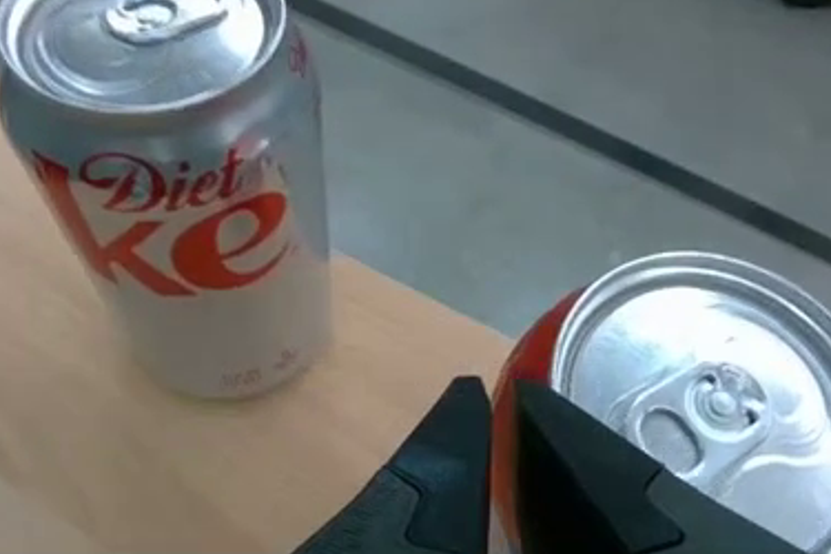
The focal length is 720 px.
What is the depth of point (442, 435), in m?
0.084
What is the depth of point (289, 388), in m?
0.234
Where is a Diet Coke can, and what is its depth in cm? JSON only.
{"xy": [156, 87], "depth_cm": 13.2}
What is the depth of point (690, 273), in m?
0.131
